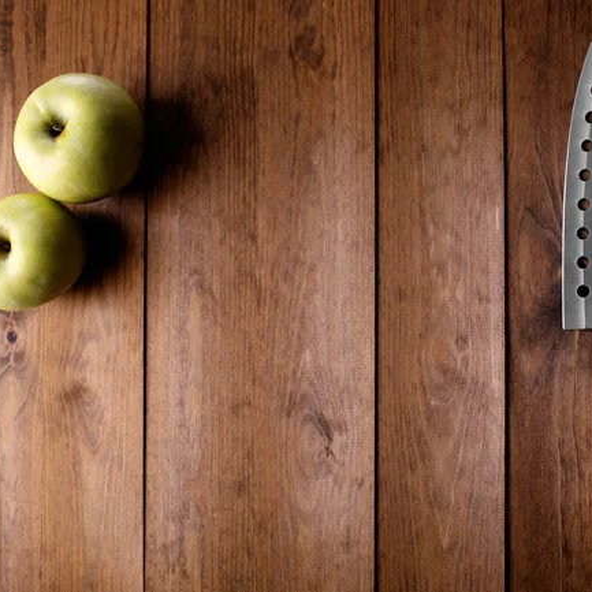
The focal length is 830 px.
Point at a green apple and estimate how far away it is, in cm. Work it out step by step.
Pixel: (79, 138)
Endpoints: (19, 167), (137, 108)
Apparent size = √((137 - 19)² + (167 - 108)²) = 132 px
True size ≈ 7.0 cm
Distance = focal length · true size / apparent size = 830 · 7.0 / 132 = 44.0 cm
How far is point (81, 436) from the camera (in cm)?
48.4
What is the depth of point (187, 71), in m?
0.48
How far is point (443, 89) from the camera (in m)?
0.47
